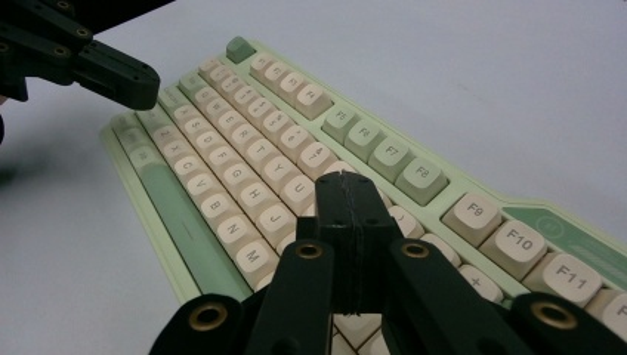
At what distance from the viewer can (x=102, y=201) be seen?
8.68 inches

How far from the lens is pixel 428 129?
216 millimetres

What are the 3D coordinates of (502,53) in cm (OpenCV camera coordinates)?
(15.0, -9.8, 25.4)

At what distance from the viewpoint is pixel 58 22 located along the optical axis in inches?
6.78

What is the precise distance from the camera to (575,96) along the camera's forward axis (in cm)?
21.4

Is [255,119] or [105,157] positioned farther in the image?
[105,157]

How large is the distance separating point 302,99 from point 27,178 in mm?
227

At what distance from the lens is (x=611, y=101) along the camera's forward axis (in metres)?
0.207

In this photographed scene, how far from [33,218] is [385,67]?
0.284 metres

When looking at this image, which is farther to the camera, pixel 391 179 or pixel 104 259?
pixel 104 259

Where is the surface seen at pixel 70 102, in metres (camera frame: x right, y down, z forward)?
(-0.234, -0.072, 0.308)

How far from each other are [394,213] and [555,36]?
0.776ft

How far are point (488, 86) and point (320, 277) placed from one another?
229mm

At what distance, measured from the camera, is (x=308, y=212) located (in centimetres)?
15.4

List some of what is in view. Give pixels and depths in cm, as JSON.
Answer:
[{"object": "keyboard", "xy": [244, 170], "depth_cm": 17.8}]

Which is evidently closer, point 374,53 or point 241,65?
point 241,65

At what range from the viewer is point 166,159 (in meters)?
0.198

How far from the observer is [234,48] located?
0.248 m
